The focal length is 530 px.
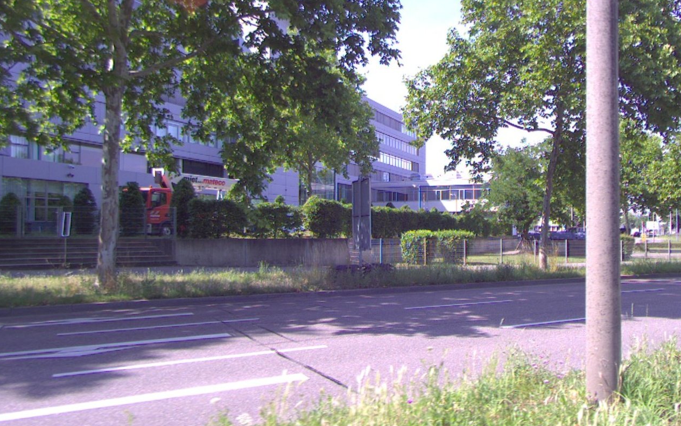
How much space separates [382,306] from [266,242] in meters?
14.1

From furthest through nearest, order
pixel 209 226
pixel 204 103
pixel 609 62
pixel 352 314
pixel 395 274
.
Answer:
pixel 209 226
pixel 204 103
pixel 395 274
pixel 352 314
pixel 609 62

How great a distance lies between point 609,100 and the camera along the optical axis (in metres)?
3.42

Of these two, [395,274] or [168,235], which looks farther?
[168,235]

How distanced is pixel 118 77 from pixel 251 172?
14.5ft

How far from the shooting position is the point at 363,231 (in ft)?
51.1

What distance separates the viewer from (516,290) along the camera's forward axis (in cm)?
1349

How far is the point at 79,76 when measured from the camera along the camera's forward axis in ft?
40.9

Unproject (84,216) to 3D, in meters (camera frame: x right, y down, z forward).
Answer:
(-12.33, 0.18, 27.03)

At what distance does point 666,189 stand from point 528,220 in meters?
9.20

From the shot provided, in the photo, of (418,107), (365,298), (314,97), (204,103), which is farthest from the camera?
(418,107)

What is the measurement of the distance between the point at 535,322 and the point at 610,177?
5.38m

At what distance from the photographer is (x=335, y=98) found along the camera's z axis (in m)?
14.4

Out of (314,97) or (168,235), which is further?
(168,235)

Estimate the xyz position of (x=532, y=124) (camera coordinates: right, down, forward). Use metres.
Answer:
(7.28, -3.21, 19.57)

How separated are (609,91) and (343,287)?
424 inches

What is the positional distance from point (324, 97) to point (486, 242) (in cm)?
3901

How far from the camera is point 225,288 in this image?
12.7 m

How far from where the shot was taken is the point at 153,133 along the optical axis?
56.0 feet

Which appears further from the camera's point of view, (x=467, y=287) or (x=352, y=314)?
(x=467, y=287)

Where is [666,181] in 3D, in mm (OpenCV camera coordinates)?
(19673, -1804, 30337)

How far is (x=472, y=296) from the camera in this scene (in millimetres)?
12427

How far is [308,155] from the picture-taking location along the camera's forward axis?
40.1 meters
